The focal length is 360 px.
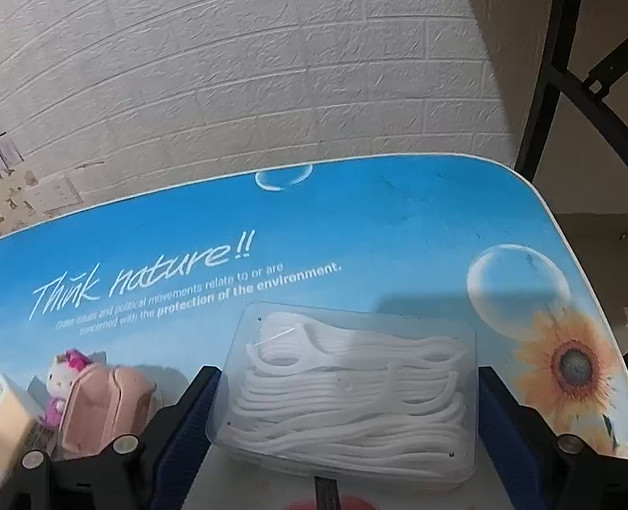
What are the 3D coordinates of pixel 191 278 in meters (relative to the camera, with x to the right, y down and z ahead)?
(-0.059, 0.011, 0.166)

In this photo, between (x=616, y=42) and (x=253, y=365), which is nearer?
(x=253, y=365)

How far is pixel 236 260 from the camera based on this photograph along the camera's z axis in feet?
0.557

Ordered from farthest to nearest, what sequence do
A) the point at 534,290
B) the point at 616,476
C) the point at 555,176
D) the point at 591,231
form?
the point at 591,231
the point at 555,176
the point at 534,290
the point at 616,476

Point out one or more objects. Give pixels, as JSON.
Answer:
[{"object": "clear floss-pick box", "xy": [351, 391]}]

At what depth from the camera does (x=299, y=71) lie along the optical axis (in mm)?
534

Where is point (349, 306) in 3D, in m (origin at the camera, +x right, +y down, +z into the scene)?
(0.014, 0.021, 0.144)

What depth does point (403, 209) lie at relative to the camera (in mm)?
176

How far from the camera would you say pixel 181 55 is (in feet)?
1.653

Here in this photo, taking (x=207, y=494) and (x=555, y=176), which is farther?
(x=555, y=176)

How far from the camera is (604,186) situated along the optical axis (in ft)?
2.151

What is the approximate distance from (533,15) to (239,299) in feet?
1.996

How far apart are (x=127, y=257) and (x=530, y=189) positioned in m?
0.229

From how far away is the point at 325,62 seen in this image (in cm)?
52.2

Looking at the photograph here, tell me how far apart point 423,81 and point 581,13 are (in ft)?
1.025

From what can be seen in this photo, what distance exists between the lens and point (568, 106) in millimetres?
520

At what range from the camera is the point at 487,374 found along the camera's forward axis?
3.71 inches

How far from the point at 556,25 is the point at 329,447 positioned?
0.532 metres
